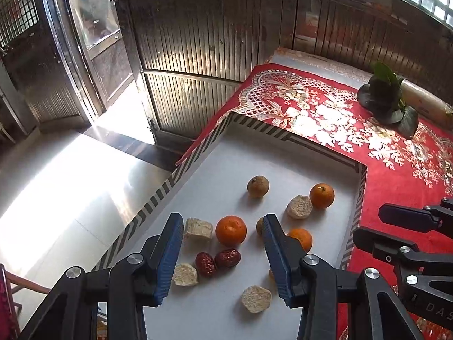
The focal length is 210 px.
> So how far is the dark leafy plant located at 379,96 from the biggest orange located at 230,230 (cm)?
43.7 centimetres
> So how far is the red date located at 227,259 from the white tray located at 202,333 (cm)?
8.8 centimetres
> how wide would u say the biggest orange located at 230,230 is
I need it in cm.
3.3 centimetres
> Camera-wise, the dark leafy plant located at 379,96 or the red date located at 227,259, which is closer?
the red date
